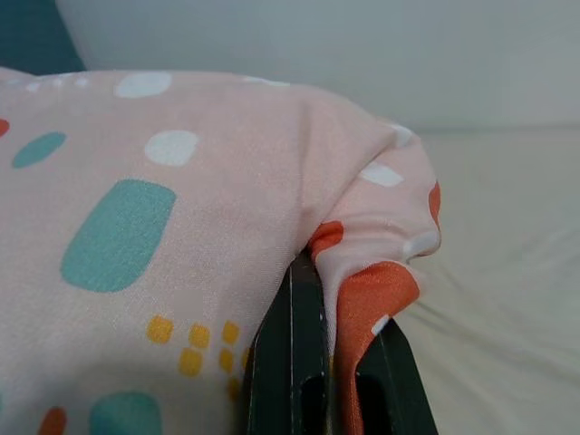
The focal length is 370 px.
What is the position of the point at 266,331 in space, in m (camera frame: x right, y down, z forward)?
(-0.005, 0.022, 0.067)

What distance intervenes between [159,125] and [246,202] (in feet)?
0.113

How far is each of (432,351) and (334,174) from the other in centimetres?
38.3

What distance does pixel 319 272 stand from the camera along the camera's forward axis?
0.270 ft

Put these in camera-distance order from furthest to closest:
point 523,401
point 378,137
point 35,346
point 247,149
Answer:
point 523,401
point 378,137
point 247,149
point 35,346

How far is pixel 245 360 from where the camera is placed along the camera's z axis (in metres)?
0.069

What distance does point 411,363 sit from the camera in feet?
0.215

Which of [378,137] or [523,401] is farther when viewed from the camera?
[523,401]

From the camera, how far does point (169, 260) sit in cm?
7.0

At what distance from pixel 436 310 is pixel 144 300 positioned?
45.2 centimetres

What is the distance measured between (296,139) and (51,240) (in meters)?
0.064

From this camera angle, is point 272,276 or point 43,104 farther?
point 43,104

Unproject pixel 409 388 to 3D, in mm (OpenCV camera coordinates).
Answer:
(20, 30, 62)

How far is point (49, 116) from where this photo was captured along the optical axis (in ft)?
0.344

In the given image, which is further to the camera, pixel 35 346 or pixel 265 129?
pixel 265 129

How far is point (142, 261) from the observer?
0.069 meters

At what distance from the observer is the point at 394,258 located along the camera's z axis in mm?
89

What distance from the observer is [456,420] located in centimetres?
36.5

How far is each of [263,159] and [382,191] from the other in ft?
0.125

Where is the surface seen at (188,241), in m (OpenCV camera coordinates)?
(-0.021, 0.005, 0.073)

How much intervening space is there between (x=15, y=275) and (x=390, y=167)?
100 mm

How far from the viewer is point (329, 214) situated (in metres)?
0.100

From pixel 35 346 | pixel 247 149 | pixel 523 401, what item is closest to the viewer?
pixel 35 346
